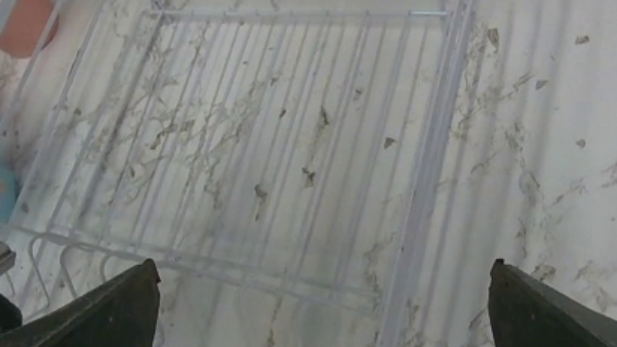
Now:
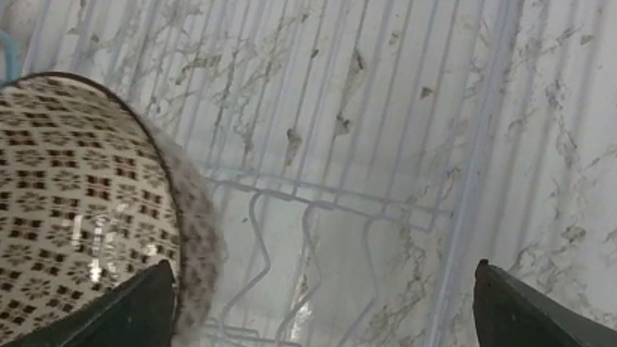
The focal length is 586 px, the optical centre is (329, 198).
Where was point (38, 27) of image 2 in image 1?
[25, 105]
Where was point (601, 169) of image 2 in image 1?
[565, 206]
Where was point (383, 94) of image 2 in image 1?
[347, 147]
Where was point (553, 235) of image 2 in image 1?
hidden
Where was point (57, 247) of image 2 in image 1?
moved
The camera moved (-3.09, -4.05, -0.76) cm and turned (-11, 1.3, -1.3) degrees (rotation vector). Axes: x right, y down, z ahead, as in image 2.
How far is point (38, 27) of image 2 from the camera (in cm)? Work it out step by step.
Same point in image 1: (25, 105)
Lens distortion: small
Without the rotation = (25, 105) rotated by (11, -1.3, 1.3) degrees = (-5, -25)
Parallax in y = -25 - 27 = -52 px
Pixels from centre = -25 - 198 = -223 px
Depth = (focal length * move down - pixels from centre * move ahead) / parallax = (586 * (-4.05) - (-223) * (-0.76)) / (-52) = (-2373.3 - 169.48) / (-52) = -2542.78 / (-52) = 48.9 cm
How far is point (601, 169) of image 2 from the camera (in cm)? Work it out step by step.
Same point in image 1: (565, 206)
Lens distortion: small
Without the rotation = (565, 206) rotated by (11, -1.3, 1.3) degrees = (554, 98)
Parallax in y = 98 - 169 = -71 px
Pixels from centre = 98 - 198 = -100 px
Depth = (focal length * move down - pixels from centre * move ahead) / parallax = (586 * (-4.05) - (-100) * (-0.76)) / (-71) = (-2373.3 - 76) / (-71) = -2449.3 / (-71) = 34.5 cm
